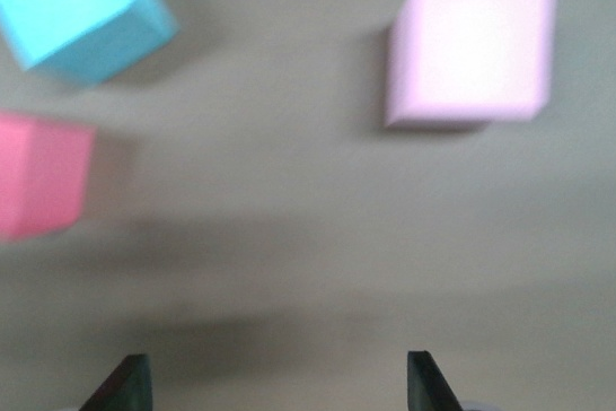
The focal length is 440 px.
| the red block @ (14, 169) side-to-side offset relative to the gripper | Left 133 millimetres |
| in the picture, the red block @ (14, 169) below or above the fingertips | Above |
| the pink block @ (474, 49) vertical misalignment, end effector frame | Up 125 millimetres |
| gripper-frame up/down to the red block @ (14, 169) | Up 68 millimetres |
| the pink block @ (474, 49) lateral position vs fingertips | Right 89 millimetres |
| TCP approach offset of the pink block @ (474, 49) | 54 millimetres |
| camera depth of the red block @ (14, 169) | 212 millimetres |
